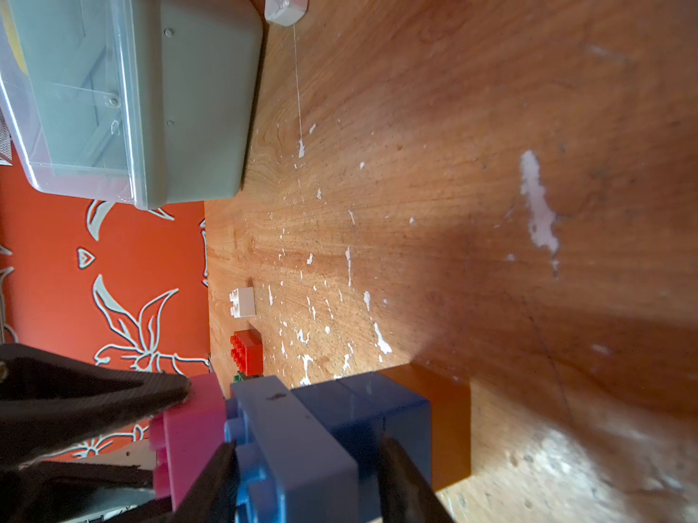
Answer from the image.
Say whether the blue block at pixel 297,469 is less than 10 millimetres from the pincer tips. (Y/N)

N.

